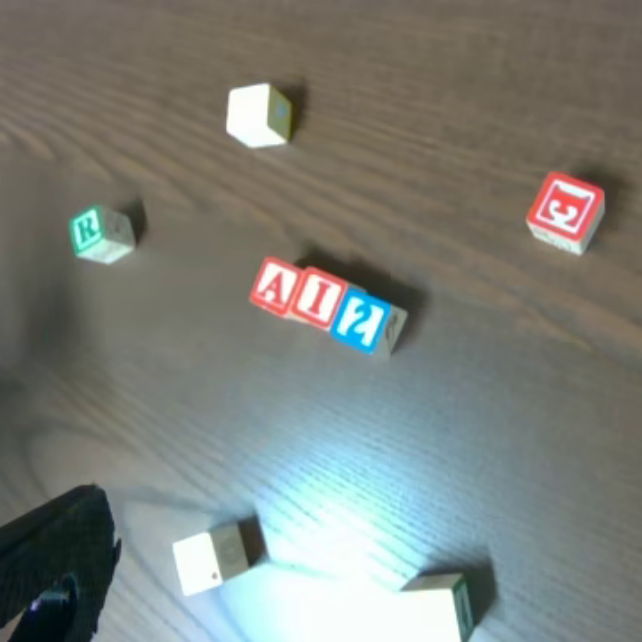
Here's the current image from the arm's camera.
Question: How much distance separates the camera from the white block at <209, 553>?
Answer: 34.7cm

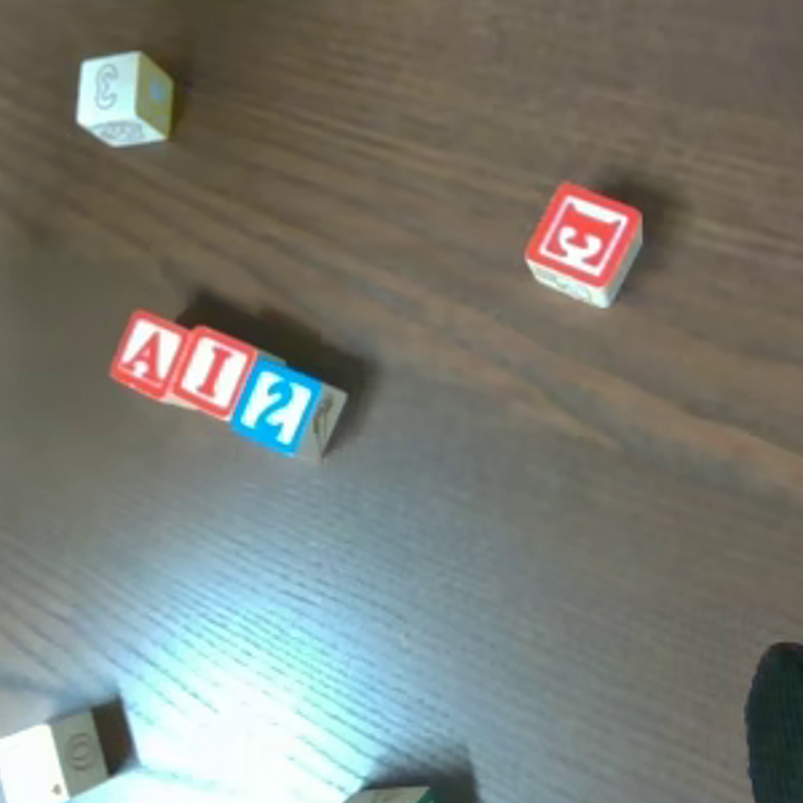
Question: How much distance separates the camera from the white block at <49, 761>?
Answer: 34.7cm

